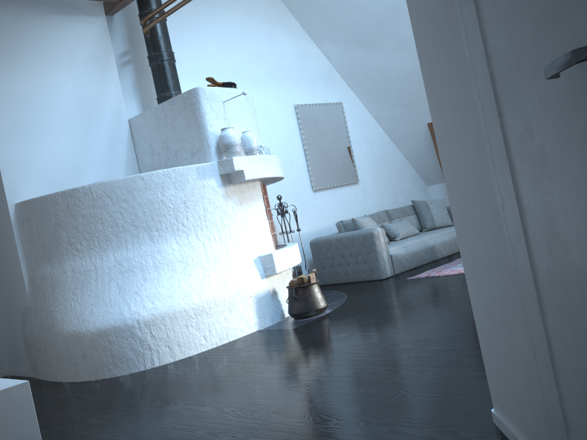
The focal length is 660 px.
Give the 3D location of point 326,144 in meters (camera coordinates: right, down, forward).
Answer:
(0.46, -1.06, 9.19)

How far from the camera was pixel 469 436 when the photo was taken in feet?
8.21

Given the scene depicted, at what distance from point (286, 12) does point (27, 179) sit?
14.9ft

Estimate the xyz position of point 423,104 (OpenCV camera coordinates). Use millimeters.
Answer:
(1871, -1653, 9449)

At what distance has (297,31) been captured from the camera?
9162 mm

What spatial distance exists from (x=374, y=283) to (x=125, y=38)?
3.89 m

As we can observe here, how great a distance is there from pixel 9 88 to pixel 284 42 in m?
3.99

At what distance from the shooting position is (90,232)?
5.68 meters

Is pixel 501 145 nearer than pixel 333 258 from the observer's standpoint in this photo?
Yes

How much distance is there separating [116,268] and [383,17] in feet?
16.5

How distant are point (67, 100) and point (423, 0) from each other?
495 cm

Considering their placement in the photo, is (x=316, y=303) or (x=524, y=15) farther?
(x=316, y=303)

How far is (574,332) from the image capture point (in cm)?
153

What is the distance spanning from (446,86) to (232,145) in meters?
3.92

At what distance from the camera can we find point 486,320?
94.3 inches

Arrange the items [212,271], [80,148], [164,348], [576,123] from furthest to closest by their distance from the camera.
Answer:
[80,148] > [212,271] > [164,348] > [576,123]

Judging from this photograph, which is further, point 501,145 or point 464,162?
point 464,162

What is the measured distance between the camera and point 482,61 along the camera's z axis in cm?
176

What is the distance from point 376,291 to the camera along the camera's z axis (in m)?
6.87

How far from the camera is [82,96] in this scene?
6575 millimetres

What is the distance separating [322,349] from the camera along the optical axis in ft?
15.1

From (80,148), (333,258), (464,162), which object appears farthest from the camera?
(333,258)

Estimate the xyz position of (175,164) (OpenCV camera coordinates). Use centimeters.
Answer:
(-115, -54, 644)
